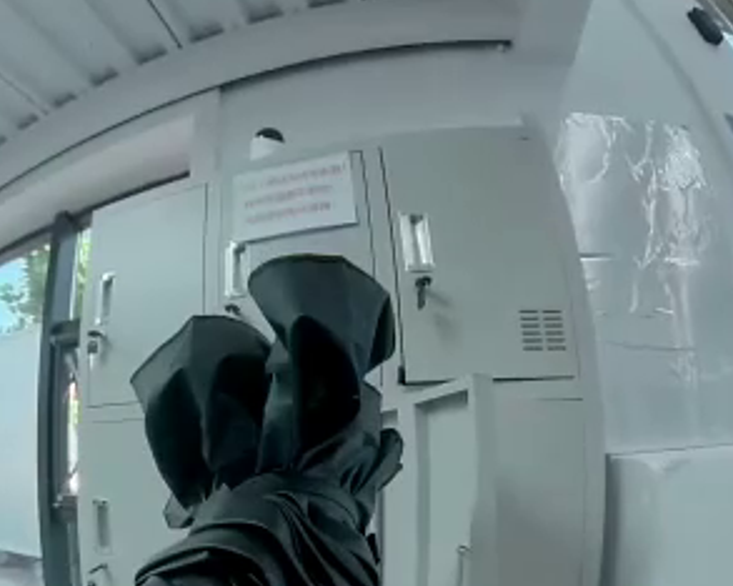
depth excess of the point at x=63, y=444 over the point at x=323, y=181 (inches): 25.2
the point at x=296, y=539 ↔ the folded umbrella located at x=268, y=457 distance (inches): 1.0
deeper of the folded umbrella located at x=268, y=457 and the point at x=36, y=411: point at x=36, y=411
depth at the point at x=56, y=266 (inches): 64.8
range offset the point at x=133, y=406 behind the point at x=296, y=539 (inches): 20.0
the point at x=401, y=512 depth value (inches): 18.1
